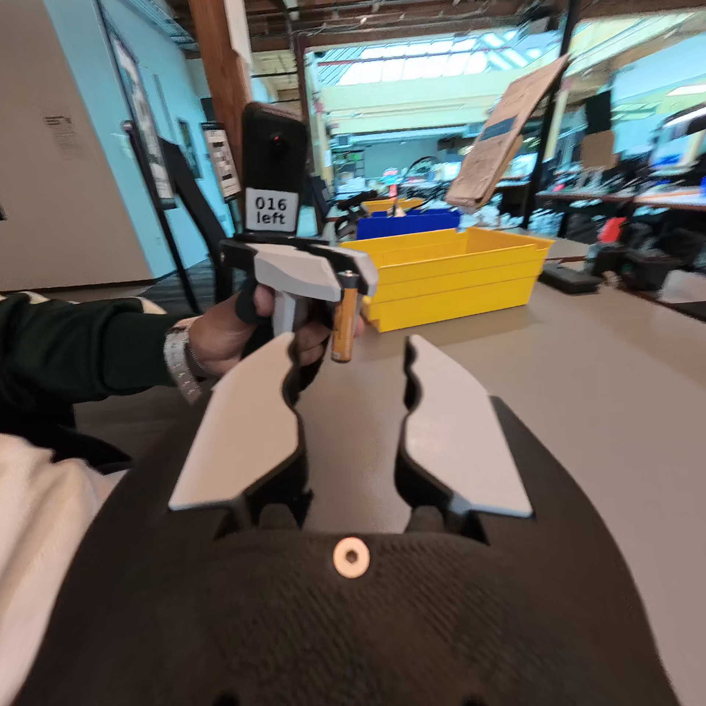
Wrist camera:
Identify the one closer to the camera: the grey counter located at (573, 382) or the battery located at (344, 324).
The battery
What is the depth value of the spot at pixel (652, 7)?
Around 435.2 centimeters
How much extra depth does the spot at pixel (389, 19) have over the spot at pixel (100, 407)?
Around 297.0 centimeters
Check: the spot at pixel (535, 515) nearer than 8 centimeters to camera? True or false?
True
